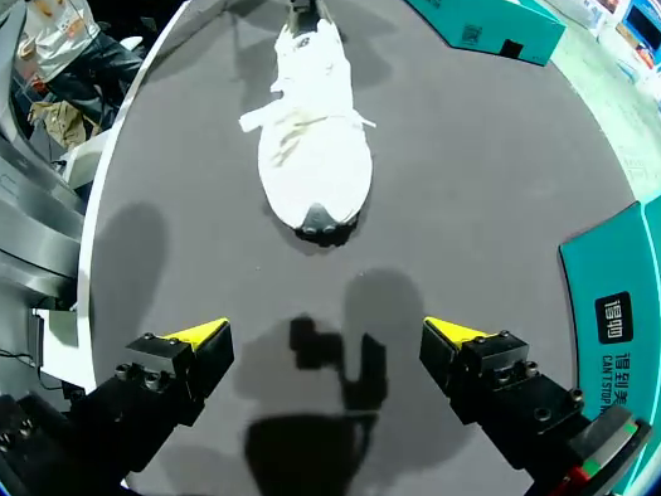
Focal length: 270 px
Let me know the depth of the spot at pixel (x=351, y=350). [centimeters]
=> 22.9 cm
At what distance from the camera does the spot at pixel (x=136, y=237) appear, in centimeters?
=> 26.5 cm
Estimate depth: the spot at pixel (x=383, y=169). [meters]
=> 0.280 m
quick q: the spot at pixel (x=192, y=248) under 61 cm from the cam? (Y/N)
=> Y
